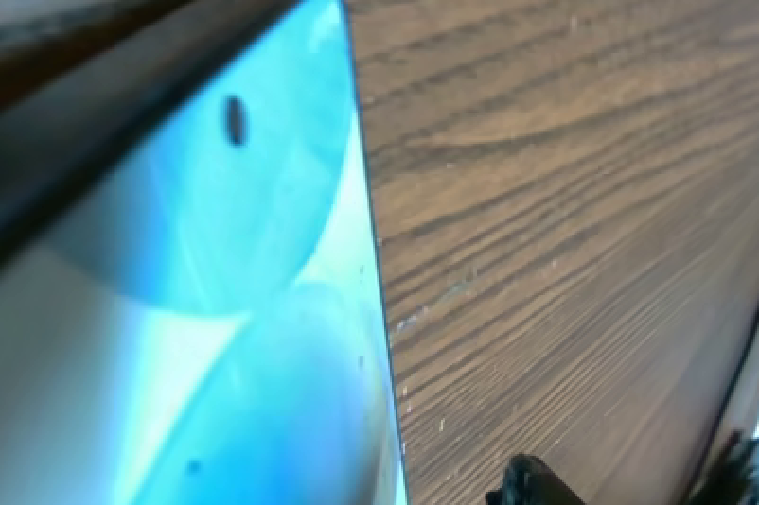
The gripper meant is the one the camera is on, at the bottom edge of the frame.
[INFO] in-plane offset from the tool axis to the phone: 2 centimeters left; 3 centimeters up
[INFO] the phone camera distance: 6 centimeters
